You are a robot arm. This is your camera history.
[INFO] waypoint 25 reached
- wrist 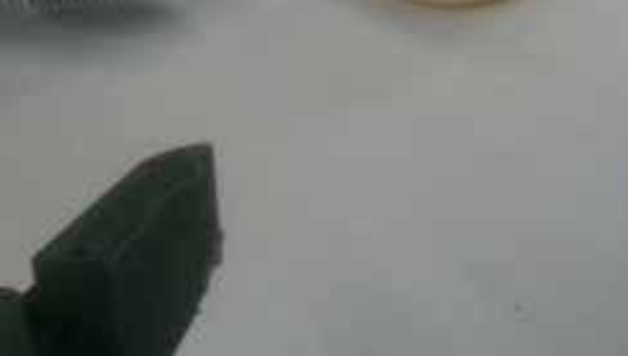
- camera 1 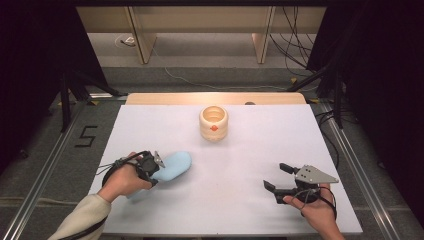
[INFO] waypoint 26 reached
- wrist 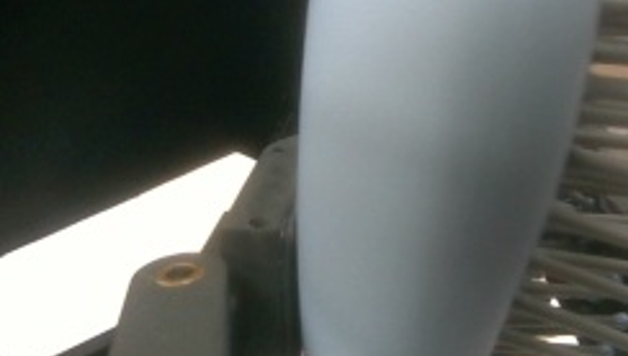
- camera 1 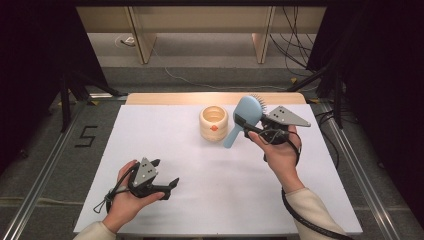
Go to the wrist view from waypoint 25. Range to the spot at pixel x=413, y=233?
Approx. 20.0 centimeters
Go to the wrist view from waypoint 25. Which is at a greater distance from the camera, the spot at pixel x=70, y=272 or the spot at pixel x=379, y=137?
The spot at pixel x=379, y=137
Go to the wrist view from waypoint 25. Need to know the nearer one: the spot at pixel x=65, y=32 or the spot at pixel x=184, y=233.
The spot at pixel x=184, y=233
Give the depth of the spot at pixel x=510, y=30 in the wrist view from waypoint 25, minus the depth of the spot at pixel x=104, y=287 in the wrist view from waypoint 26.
-17.4 centimeters
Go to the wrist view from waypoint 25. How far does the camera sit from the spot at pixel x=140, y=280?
Approx. 7.3 centimeters
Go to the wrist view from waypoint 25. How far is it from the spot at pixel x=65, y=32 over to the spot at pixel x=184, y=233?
Approx. 29.9 centimeters
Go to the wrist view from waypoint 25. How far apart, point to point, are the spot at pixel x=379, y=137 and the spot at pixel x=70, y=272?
Approx. 18.4 centimeters
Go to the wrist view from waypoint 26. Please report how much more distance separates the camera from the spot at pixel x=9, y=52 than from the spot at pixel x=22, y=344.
Approx. 74.4 centimeters
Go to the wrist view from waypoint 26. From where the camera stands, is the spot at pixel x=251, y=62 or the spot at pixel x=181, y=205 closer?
The spot at pixel x=181, y=205
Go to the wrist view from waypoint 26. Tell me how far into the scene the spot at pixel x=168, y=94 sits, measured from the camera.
Approx. 143.2 centimeters
